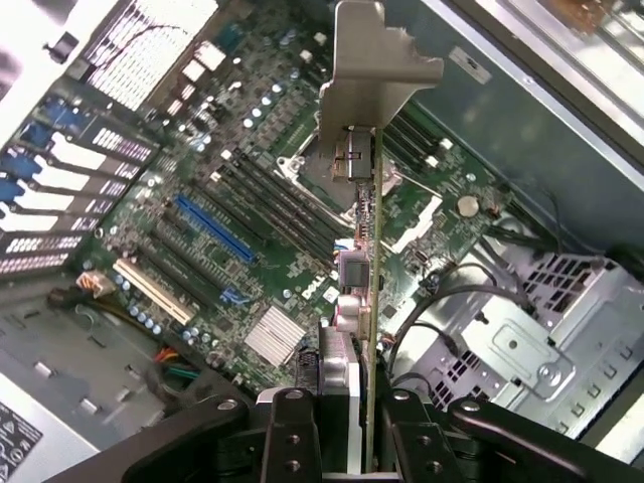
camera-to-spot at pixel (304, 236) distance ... 36.9 cm
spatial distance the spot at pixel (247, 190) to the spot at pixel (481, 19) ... 23.2 cm
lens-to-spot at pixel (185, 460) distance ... 8.6 cm
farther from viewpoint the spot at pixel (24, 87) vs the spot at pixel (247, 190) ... the spot at pixel (247, 190)
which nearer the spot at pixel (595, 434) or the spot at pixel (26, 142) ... the spot at pixel (26, 142)
